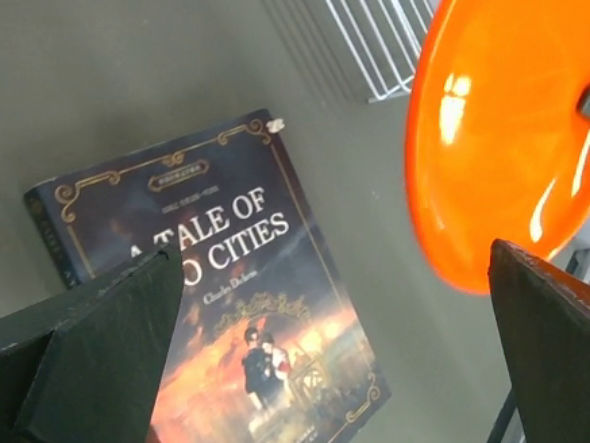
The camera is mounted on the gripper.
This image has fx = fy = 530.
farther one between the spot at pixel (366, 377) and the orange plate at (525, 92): spot at pixel (366, 377)
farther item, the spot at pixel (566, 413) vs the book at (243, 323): book at (243, 323)
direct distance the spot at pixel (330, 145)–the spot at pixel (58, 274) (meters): 0.223
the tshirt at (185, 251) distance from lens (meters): Tshirt not visible
